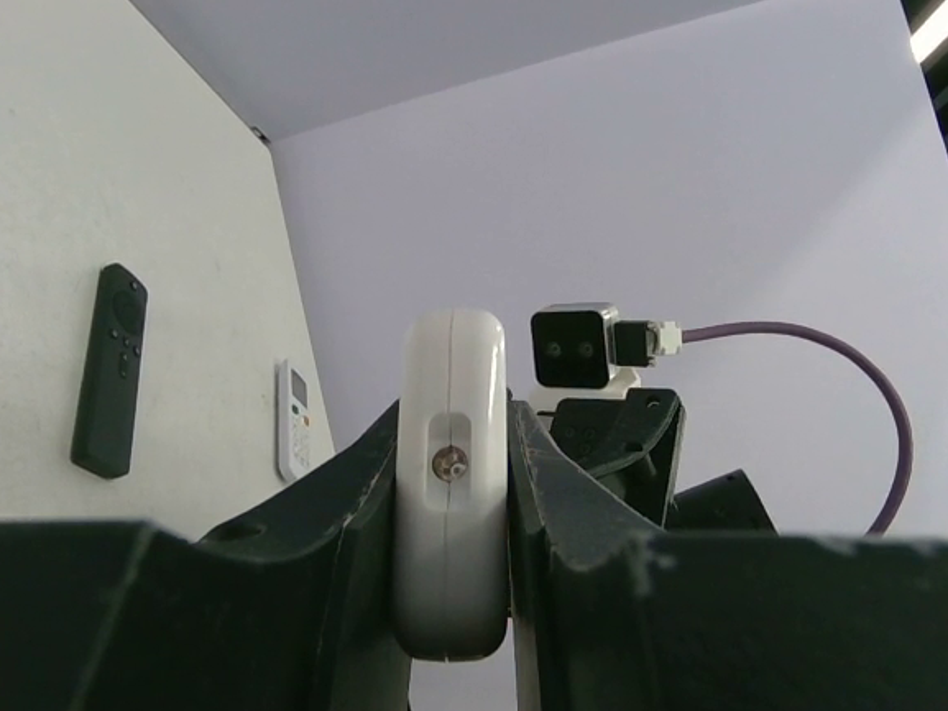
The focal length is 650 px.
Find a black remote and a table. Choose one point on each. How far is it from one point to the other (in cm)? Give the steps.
Black remote: pixel (109, 370), depth: about 40.9 cm
Table: pixel (97, 132), depth: about 49.3 cm
Offset in the image plane: about 18.9 cm
Depth offset = 49.3 - 40.9 = 8.4 cm
Total distance = sqrt(offset in the image plane^2 + depth offset^2) = sqrt(18.9^2 + 8.4^2) = 20.7 cm
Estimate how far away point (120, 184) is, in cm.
50.6
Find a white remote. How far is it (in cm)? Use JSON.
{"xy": [296, 421], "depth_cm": 68.1}
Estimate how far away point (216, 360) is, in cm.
58.3
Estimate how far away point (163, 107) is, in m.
0.62
